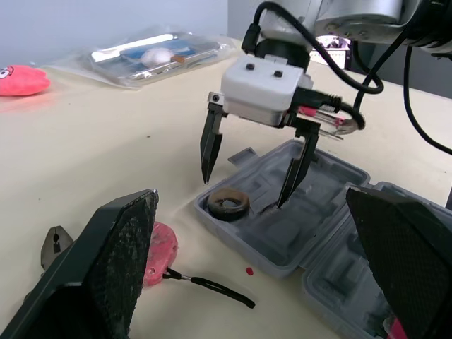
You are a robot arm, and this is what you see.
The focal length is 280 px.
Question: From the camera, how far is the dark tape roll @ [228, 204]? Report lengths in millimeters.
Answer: ~279 millimeters.

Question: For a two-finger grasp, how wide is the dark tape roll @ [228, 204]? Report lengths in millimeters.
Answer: ~41 millimeters.

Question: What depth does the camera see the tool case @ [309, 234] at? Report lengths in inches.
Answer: ~10.2 inches.

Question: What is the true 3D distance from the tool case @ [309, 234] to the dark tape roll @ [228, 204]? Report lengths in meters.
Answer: ~0.082 meters.

